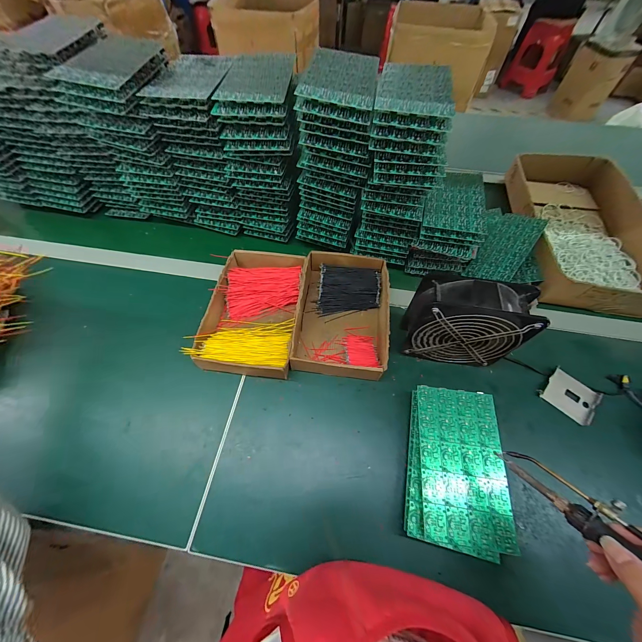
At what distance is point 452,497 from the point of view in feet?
1.065

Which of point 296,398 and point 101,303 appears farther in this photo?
point 101,303

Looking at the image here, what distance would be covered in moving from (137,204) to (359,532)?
0.750m

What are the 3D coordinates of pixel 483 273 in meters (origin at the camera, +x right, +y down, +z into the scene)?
(0.323, -0.094, 0.538)

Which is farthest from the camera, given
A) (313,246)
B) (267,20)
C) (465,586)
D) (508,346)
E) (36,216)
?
(267,20)

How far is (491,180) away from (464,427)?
805 millimetres

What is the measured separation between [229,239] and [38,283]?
35.3 cm

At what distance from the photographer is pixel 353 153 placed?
0.415m

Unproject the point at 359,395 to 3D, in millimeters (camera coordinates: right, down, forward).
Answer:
(61, 116, 425)

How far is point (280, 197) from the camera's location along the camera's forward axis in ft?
1.732

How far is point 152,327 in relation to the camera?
48.8cm

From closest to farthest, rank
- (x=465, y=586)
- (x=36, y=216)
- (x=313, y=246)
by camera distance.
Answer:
(x=465, y=586)
(x=313, y=246)
(x=36, y=216)

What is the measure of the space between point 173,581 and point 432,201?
1.309 metres

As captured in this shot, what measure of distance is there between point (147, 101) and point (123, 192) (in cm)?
26.2

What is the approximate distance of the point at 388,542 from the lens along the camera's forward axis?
342 millimetres

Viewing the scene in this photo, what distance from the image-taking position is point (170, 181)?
1.766ft

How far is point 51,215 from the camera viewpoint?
0.677 m

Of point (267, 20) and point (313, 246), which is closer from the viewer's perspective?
point (313, 246)

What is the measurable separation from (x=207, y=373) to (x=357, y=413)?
0.255m

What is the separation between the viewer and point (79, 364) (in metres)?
0.459

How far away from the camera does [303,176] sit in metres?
0.475

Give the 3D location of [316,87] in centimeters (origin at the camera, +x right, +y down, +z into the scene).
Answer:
(-0.6, -32.3, 37.6)

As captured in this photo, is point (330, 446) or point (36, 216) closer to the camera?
point (330, 446)
